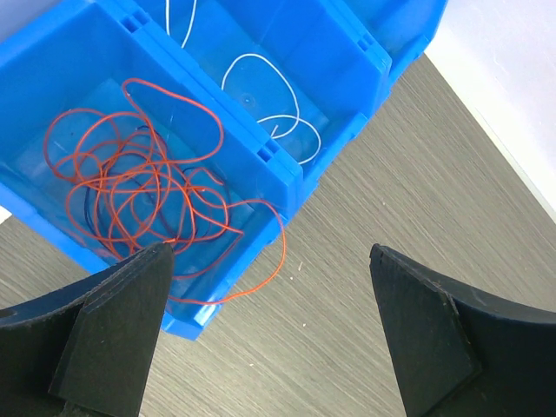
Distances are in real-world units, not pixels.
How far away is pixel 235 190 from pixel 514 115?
0.455 metres

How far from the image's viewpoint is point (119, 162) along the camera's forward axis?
331mm

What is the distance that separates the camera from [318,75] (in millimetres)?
377

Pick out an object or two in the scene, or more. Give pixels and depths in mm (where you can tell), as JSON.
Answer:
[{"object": "white cable", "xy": [296, 104]}, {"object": "blue bin", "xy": [287, 174], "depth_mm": 277}]

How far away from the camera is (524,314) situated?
7.1cm

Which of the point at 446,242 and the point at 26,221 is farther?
the point at 446,242

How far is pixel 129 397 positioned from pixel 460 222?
501 mm

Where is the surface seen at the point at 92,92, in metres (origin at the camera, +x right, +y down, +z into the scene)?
(-0.178, -0.113, 0.323)

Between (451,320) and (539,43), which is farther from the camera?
(539,43)

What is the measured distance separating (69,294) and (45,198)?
259mm

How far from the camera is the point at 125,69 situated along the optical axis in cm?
29.6

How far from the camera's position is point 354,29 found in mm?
317

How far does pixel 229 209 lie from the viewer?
36.7 cm

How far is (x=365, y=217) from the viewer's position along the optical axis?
1.423 feet

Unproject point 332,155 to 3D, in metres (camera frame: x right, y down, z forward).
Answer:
(0.057, -0.058, 0.362)

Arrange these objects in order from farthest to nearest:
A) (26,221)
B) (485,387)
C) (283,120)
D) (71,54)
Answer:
(283,120), (71,54), (26,221), (485,387)

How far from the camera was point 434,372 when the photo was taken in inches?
3.55

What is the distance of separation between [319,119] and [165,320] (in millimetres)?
293
